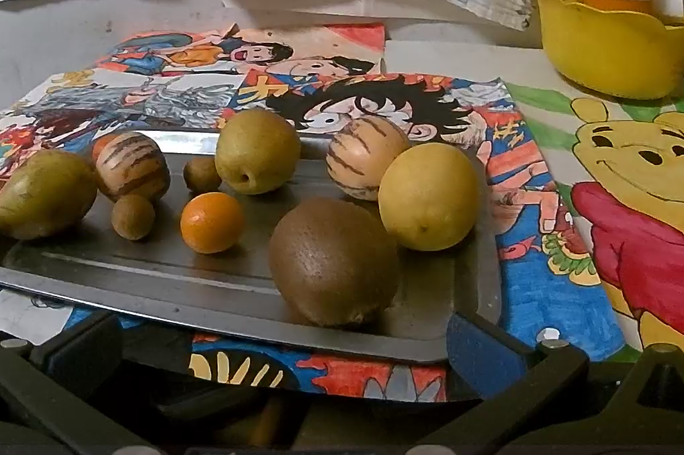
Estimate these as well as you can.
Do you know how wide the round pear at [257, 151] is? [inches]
2.0 inches
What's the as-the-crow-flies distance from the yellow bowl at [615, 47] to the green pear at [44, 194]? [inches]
19.2 inches
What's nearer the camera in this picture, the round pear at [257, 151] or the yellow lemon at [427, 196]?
the yellow lemon
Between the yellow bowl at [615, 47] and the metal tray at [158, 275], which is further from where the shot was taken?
the yellow bowl
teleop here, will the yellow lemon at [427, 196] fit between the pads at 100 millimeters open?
yes
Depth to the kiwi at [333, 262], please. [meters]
0.204 meters
